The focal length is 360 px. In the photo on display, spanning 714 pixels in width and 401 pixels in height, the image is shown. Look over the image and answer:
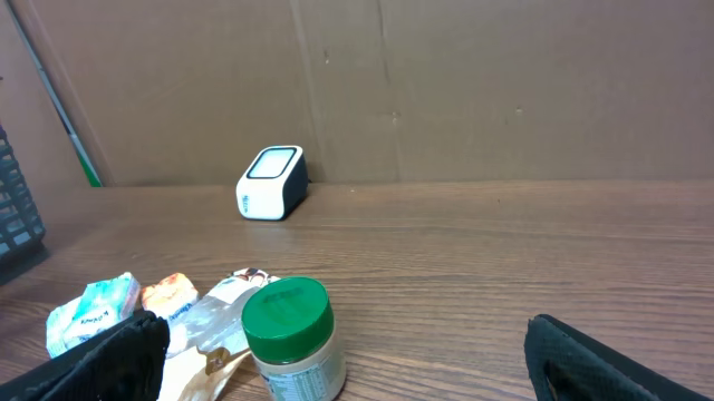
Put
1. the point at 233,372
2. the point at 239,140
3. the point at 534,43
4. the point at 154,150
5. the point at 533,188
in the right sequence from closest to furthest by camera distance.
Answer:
1. the point at 233,372
2. the point at 534,43
3. the point at 533,188
4. the point at 239,140
5. the point at 154,150

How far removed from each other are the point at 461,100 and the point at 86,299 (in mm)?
546

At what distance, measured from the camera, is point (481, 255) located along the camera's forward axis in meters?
0.421

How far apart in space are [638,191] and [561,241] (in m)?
0.177

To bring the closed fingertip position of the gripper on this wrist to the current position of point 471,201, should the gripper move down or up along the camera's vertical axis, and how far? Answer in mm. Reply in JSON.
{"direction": "up", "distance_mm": 31}

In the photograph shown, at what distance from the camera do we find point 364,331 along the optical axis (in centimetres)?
34.5

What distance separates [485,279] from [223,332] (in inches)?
10.42

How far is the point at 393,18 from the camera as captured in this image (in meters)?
0.539

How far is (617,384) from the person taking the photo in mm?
66

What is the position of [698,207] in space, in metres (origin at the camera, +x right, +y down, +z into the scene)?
(0.421, 0.011, 0.438)

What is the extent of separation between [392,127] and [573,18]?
291mm

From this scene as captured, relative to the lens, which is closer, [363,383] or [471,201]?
[363,383]

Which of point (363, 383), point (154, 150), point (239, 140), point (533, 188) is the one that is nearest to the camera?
point (363, 383)

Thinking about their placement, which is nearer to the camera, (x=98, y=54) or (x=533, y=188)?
(x=533, y=188)

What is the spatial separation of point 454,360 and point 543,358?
0.769 feet

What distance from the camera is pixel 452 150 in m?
0.599

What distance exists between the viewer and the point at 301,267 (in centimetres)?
45.6

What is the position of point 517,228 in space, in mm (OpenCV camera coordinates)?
(208, 39, 460)

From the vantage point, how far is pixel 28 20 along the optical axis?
787mm

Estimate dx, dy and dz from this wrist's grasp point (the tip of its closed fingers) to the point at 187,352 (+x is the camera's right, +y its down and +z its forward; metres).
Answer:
(-0.137, 0.093, 0.203)

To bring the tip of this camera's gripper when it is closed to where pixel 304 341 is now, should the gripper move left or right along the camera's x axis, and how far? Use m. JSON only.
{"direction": "left", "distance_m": 0.034}

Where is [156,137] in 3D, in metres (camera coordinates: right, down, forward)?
(-0.446, -0.138, 0.813)

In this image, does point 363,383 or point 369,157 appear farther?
point 369,157

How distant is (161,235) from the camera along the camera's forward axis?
0.607 m

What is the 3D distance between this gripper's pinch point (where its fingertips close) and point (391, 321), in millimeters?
271

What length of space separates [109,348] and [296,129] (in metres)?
0.632

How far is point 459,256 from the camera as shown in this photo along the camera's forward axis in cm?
42.7
